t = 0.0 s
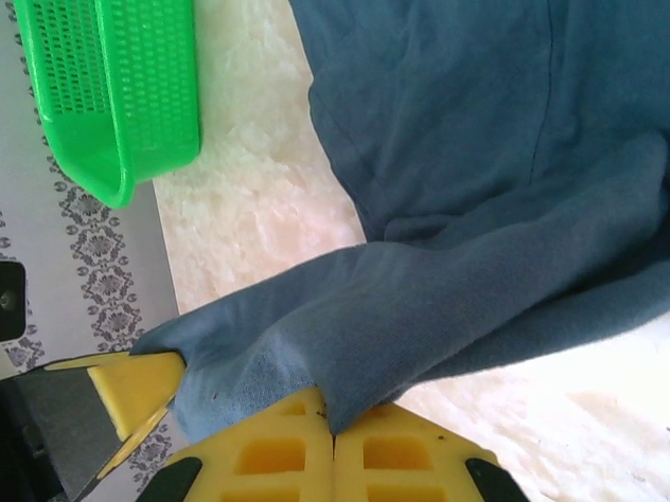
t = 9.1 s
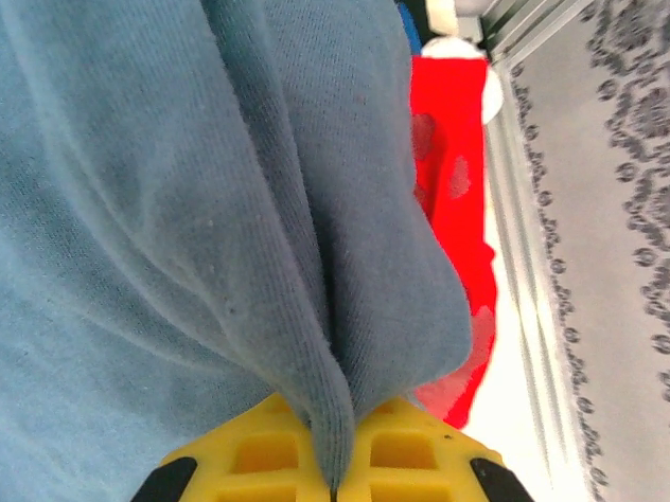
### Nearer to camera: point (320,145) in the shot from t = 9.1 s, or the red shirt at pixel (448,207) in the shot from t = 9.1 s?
point (320,145) in the shot from t = 9.1 s

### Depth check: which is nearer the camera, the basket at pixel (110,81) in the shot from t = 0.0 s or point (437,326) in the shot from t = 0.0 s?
point (437,326) in the shot from t = 0.0 s

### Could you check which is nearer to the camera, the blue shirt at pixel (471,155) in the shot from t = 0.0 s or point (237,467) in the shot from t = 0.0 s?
point (237,467) in the shot from t = 0.0 s

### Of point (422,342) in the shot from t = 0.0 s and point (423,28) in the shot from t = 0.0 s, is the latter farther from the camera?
yes

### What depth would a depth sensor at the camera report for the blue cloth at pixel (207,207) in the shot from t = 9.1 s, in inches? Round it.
2 inches

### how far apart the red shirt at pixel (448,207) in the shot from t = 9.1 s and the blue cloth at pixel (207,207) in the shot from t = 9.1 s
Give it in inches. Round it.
4 inches

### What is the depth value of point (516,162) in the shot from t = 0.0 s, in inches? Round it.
8 inches

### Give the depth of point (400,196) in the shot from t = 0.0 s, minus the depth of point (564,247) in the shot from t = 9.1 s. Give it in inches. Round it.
-3 inches

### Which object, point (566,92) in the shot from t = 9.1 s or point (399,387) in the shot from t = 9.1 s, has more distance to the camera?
point (566,92) in the shot from t = 9.1 s

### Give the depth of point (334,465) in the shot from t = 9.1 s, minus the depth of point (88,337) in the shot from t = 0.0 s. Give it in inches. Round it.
-21 inches

